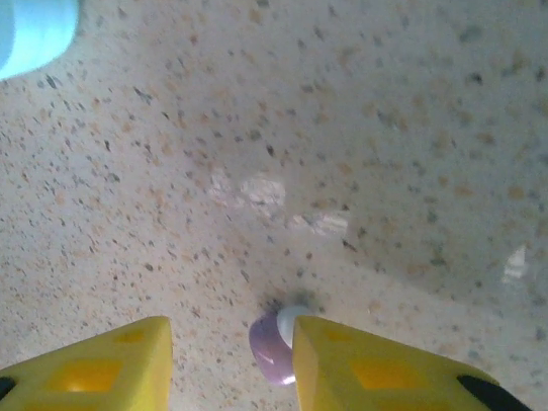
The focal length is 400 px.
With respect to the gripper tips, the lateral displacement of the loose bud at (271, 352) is 0.012 m right.
